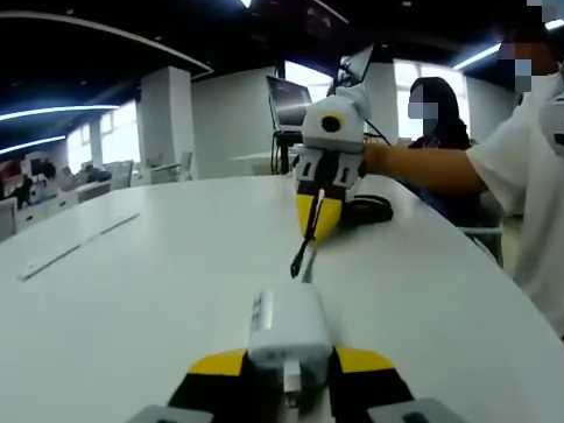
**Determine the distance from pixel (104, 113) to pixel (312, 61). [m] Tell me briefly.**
Taking depth into account, pixel (104, 113) and pixel (312, 61) are 6.514 m apart.

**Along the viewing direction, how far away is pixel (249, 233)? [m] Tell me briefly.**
The distance between the lens and pixel (249, 233) is 0.316 m.

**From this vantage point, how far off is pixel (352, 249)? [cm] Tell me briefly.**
The distance from the camera to pixel (352, 249) is 24.9 cm.

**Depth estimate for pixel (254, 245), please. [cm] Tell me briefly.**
From where the picture was taken, pixel (254, 245) is about 27.5 cm away.

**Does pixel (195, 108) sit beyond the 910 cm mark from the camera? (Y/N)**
N

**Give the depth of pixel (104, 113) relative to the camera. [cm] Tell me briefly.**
The estimated depth of pixel (104, 113) from the camera is 488.1 cm.

